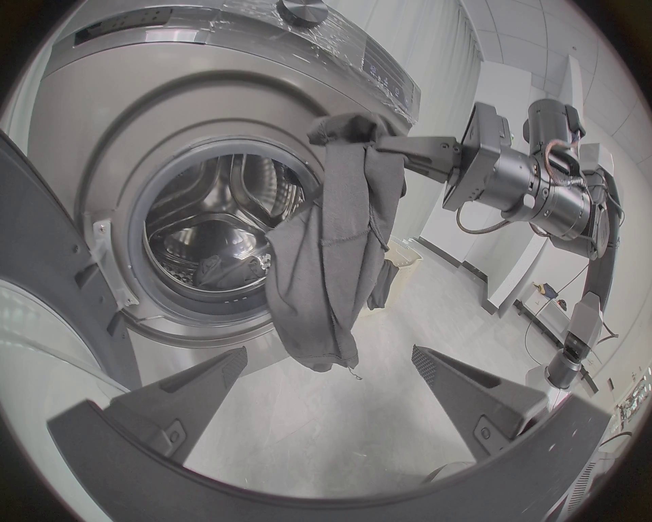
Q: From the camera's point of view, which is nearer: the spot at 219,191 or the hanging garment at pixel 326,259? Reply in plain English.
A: From the camera's viewpoint, the closer of the spot at 219,191 and the hanging garment at pixel 326,259 is the hanging garment at pixel 326,259.
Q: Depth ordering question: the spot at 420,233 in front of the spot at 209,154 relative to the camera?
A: No.
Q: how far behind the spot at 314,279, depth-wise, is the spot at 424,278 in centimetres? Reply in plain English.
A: Along the viewing axis, the spot at 424,278 lies beyond the spot at 314,279 by 127.8 cm.
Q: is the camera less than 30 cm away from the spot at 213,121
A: Yes.
